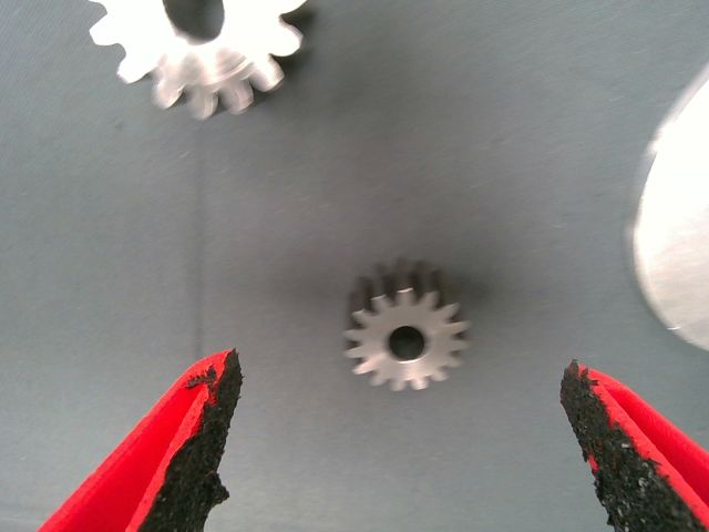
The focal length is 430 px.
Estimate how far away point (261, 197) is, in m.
0.153
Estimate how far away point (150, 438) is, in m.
0.071
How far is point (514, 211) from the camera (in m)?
0.155
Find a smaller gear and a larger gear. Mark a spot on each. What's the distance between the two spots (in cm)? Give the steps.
Smaller gear: at (406, 339), depth ~ 15.6 cm
Larger gear: at (133, 28), depth ~ 10.3 cm
Gap in the image plane ~ 10.9 cm
Depth gap = 15.6 - 10.3 = 5.3 cm
Straight-line distance = sqrt(gap in the image plane**2 + depth gap**2) = sqrt(10.9**2 + 5.3**2) = 12.1 cm
